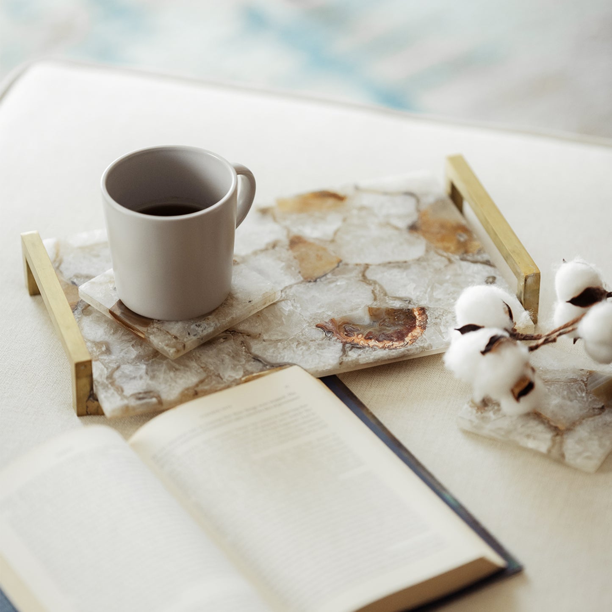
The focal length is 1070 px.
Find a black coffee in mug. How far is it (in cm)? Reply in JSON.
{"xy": [170, 208], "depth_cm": 69.1}
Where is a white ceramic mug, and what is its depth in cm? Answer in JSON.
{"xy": [174, 228], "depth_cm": 63.4}
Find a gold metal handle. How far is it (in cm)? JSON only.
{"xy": [60, 321], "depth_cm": 66.7}
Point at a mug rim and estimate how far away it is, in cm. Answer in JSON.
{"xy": [166, 148], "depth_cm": 68.2}
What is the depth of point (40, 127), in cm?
90.1
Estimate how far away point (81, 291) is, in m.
0.701
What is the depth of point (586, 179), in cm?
85.6
